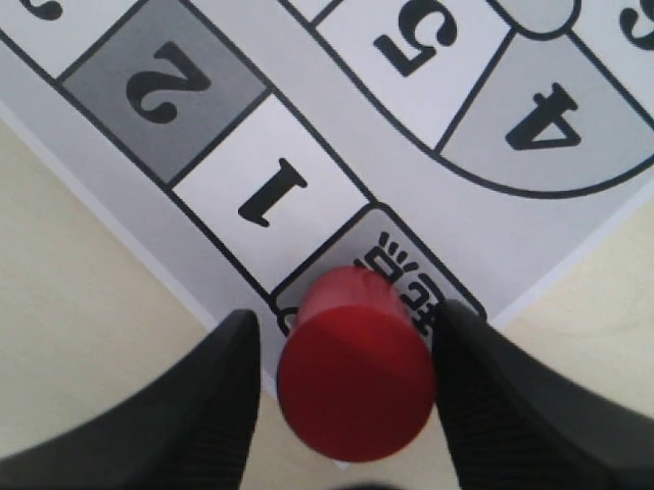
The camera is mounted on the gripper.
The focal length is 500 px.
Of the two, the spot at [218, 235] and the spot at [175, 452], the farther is the spot at [218, 235].
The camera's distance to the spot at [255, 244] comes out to 6.3 inches.
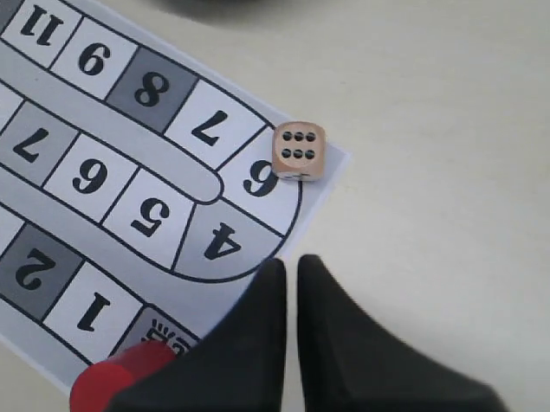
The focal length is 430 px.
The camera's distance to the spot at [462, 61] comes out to 10.4 inches.
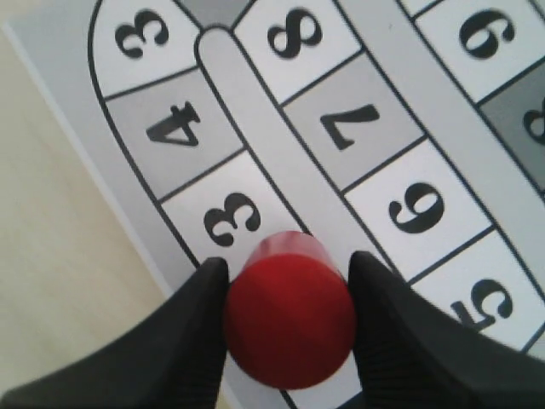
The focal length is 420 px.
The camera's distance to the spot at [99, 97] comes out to 7.4 inches.
